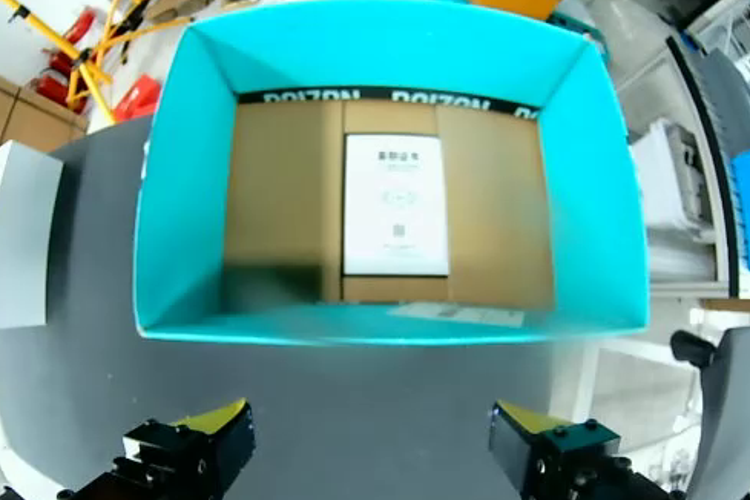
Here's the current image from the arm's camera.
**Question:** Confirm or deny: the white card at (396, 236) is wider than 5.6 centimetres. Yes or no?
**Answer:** yes

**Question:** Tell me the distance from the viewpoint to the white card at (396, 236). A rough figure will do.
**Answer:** approx. 35 centimetres

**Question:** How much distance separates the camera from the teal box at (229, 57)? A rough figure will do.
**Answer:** approx. 25 centimetres

